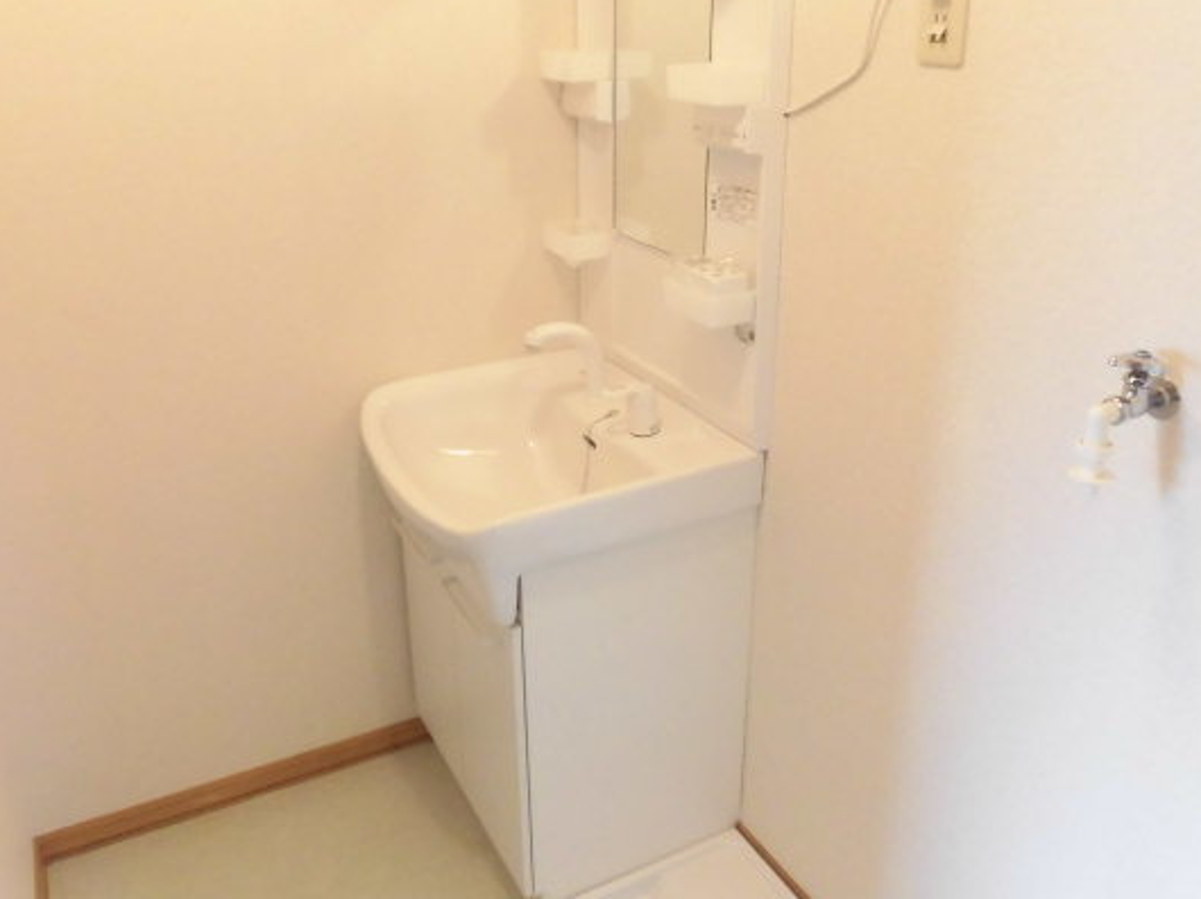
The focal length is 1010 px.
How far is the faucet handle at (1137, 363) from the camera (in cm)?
98.1
